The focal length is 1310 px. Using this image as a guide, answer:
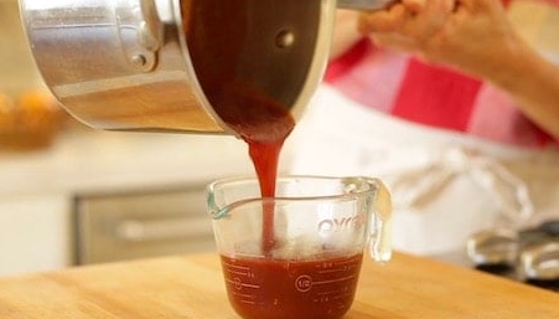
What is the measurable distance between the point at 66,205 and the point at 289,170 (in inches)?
17.5

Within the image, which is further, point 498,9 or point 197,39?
point 498,9

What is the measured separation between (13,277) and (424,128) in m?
0.55

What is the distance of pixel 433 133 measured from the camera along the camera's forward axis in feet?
4.84

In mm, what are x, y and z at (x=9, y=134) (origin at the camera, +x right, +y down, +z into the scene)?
(-425, -39, 2073)

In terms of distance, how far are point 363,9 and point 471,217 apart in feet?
1.64

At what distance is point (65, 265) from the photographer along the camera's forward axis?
1.91 meters

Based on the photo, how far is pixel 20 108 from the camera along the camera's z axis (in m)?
2.13

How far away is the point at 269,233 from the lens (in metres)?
0.95

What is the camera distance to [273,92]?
101 cm

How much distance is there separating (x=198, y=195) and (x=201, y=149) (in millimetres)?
122

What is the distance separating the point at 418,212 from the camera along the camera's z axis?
1.49 metres

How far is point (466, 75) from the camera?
1400 millimetres

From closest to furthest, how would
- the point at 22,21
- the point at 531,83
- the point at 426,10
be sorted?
the point at 22,21, the point at 426,10, the point at 531,83

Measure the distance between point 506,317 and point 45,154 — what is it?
48.4 inches

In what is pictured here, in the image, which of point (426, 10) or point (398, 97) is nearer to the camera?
point (426, 10)

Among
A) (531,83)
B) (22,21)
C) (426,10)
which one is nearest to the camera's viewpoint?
(22,21)

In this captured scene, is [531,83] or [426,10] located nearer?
[426,10]

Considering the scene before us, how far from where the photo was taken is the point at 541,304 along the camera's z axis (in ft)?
3.31

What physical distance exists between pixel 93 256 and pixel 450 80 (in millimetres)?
704

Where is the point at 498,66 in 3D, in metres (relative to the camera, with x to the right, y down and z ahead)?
(0.22, -0.09, 1.28)

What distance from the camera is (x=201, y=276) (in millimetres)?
1115

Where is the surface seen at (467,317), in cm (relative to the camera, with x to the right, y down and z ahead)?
(14, 12, 97)
